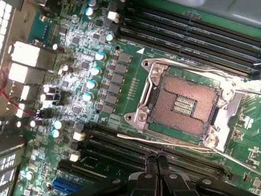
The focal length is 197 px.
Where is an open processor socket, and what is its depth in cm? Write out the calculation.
Location: (182, 105)
Opposite edges: (144, 90), (229, 117)
Size in pixels = sqrt((229 - 144)^2 + (117 - 90)^2) = 89 px
Physical size: about 8.4 cm
Depth = focal length * physical size / size in pixels = 197 * 8.4 / 89 = 18.6 cm
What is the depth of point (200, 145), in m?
0.191
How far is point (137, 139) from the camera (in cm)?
17.4
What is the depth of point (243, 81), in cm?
18.4
